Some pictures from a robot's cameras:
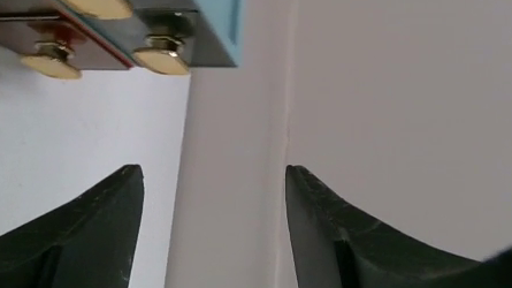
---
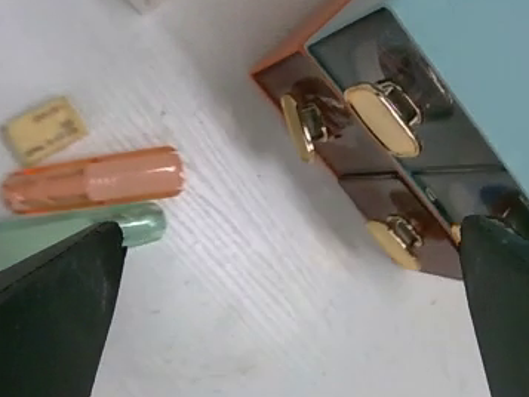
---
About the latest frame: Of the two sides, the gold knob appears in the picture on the right.
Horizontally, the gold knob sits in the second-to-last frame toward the left.
